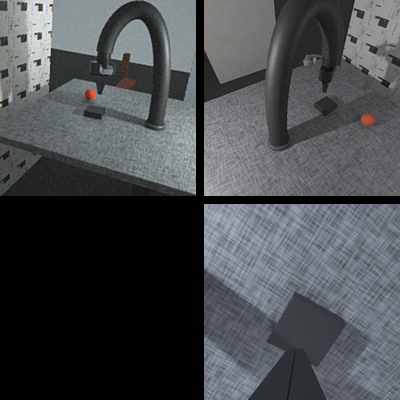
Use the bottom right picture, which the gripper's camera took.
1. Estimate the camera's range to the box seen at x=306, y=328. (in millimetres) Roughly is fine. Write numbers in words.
two hundred sixteen millimetres
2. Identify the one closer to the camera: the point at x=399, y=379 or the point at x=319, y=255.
the point at x=319, y=255
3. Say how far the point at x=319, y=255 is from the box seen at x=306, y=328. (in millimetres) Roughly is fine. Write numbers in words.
one hundred four millimetres
